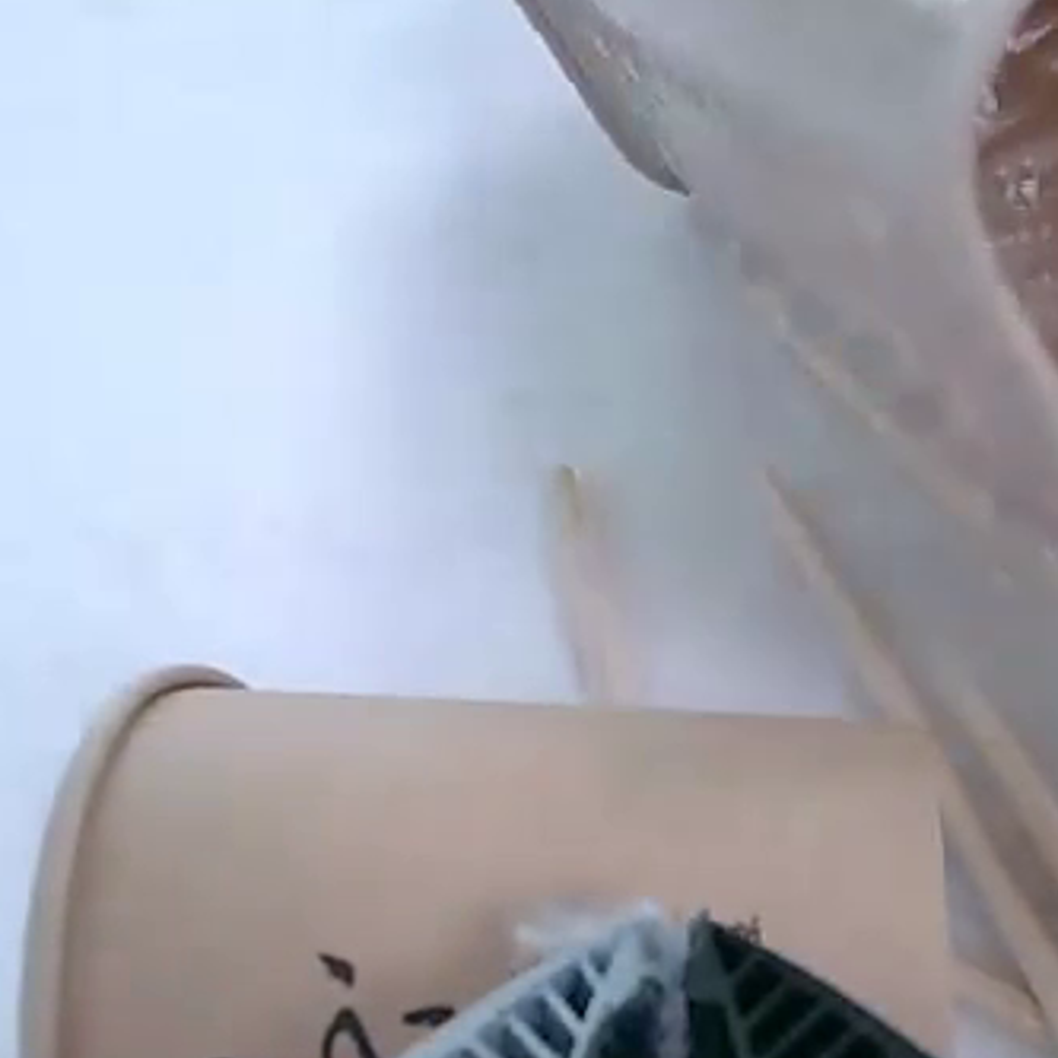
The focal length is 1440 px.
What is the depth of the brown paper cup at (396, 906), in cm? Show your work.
Physical span ≈ 8.1 cm
Edge pixels: (24, 1014), (934, 751)
Span in the image = √((934 − 24)² + (1014 − 751)²) = 947 px
Distance = focal length × physical span / span in the image = 1440 × 8.1 / 947 = 12.3 cm
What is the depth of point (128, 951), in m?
0.119
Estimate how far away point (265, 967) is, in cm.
11.9
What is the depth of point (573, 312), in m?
0.217
